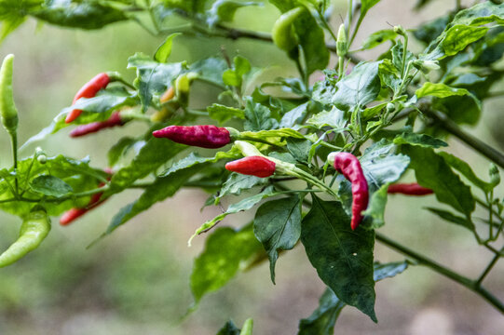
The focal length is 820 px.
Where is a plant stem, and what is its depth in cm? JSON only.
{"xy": [15, 157], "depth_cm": 39.2}
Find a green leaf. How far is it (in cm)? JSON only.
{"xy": [340, 254], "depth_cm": 35.0}
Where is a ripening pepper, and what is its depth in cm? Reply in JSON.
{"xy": [197, 135], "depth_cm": 37.2}
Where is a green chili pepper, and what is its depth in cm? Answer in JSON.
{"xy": [286, 30], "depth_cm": 44.2}
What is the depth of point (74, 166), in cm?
42.7
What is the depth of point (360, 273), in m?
0.344
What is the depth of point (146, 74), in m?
0.400
